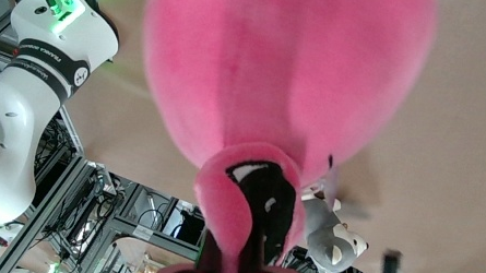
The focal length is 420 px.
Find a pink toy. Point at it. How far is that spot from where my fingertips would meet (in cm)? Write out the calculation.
Where the fingertips would meet: pixel (234, 267), depth ≈ 16.4 cm
Pink toy: pixel (291, 20), depth ≈ 16.1 cm
Forward = object depth - fingertip depth = 16.1 - 16.4 = -0.3 cm
Right of the fingertips ≈ 2.2 cm
Down from the fingertips ≈ -9.5 cm
Distance = √(forward² + right² + down²) = √((-0.3)² + 2.2² + (-9.5)²) = 9.8 cm
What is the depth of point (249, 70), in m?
0.16
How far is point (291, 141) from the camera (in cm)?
16.0
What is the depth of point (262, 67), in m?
0.16
